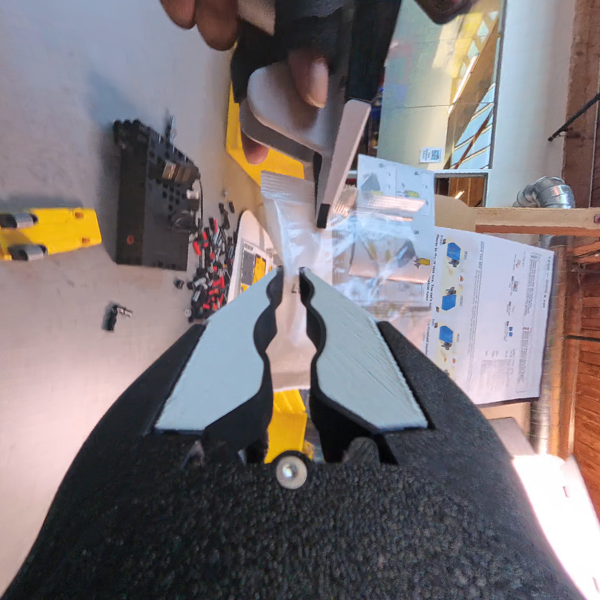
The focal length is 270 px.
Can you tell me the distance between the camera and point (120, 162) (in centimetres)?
20.4

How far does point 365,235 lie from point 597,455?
4.545 m

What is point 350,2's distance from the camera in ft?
0.368

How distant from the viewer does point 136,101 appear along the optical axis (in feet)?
0.699

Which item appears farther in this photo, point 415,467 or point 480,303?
point 480,303

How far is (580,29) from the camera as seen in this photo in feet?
11.313

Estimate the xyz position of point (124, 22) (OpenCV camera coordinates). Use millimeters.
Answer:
(-130, -206, 196)

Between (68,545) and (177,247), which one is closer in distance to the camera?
(68,545)

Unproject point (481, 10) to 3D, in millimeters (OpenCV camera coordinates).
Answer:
(2505, -3999, 3780)

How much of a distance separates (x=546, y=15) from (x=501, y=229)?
3407mm

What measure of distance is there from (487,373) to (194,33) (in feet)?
2.023

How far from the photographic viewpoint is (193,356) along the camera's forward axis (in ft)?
0.268

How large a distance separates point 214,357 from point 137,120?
0.204 metres

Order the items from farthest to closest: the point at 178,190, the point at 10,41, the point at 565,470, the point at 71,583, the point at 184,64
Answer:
the point at 565,470
the point at 184,64
the point at 178,190
the point at 10,41
the point at 71,583

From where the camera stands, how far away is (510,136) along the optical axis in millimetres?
3604

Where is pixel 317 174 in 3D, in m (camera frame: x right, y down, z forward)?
(0.010, -0.076, 0.164)

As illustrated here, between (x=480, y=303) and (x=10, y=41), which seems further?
(x=480, y=303)

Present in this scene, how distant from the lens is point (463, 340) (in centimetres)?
44.7

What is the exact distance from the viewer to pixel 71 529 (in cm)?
4.7

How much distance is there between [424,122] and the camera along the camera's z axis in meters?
3.976

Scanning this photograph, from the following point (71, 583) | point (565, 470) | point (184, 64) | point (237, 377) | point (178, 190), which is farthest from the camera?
point (565, 470)

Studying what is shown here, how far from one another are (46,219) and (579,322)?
4758 mm
